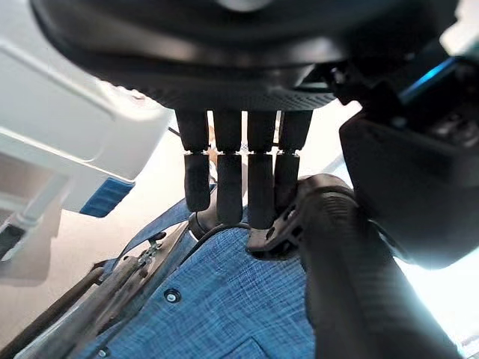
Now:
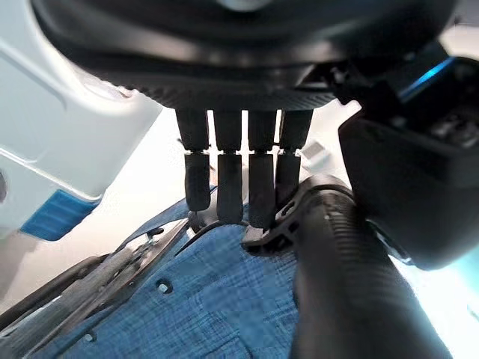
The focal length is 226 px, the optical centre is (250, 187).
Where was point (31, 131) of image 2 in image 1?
[86, 138]
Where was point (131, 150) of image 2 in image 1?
[159, 141]
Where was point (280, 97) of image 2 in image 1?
on the gripper
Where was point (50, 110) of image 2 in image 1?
[100, 120]
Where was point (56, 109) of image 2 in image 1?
[104, 119]
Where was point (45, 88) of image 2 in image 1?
[95, 105]
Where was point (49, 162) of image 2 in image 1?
[101, 159]
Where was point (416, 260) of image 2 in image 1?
on the gripper
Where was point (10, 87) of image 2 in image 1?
[68, 108]
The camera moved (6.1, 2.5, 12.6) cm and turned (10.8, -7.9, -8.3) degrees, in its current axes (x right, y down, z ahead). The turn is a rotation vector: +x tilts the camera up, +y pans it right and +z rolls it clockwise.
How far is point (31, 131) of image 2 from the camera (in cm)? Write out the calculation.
Match in image 1: (86, 138)
Lens distortion: small
With the camera's turn undone = (86, 138) rotated by (-10.8, 7.9, 8.3) degrees = (138, 165)
Disparity in x = 138 - 31 = 107 px
Pixels from centre = 138 - 250 = -112 px
Depth = (focal length * move right - pixels from centre * move ahead) / disparity = (226 * 6.1 - (-112) * 12.6) / 107 = (1378.6 - (-1411.2)) / 107 = 2789.8 / 107 = 26.1 cm
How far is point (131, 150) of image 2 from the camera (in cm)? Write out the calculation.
Match in image 1: (159, 141)
Lens distortion: small
With the camera's turn undone = (159, 141) rotated by (-10.8, 7.9, 8.3) degrees = (199, 176)
Disparity in x = 199 - 131 = 68 px
Pixels from centre = 199 - 250 = -51 px
Depth = (focal length * move right - pixels from centre * move ahead) / disparity = (226 * 6.1 - (-51) * 12.6) / 68 = (1378.6 - (-642.6)) / 68 = 2021.2 / 68 = 29.7 cm
